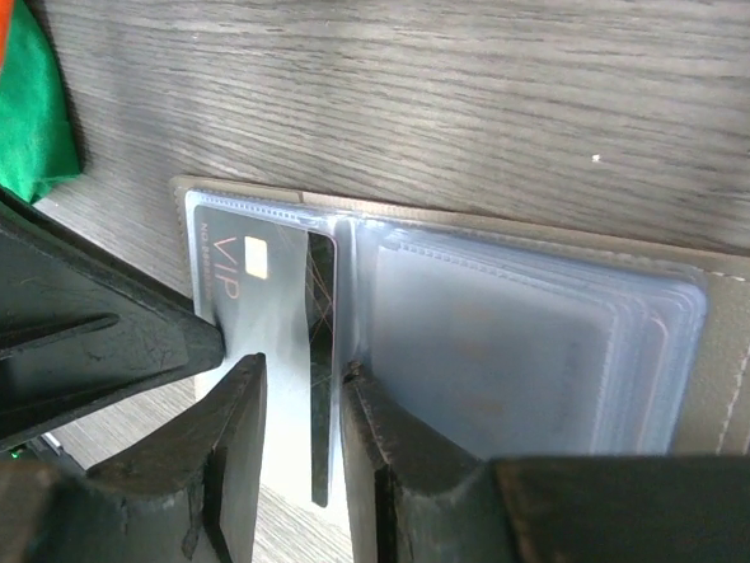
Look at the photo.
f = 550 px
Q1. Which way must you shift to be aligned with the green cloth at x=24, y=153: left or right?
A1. Left.

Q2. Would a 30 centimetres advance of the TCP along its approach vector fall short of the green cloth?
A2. No.

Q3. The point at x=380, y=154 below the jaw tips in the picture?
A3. No.

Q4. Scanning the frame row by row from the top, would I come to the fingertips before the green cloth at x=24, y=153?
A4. No.

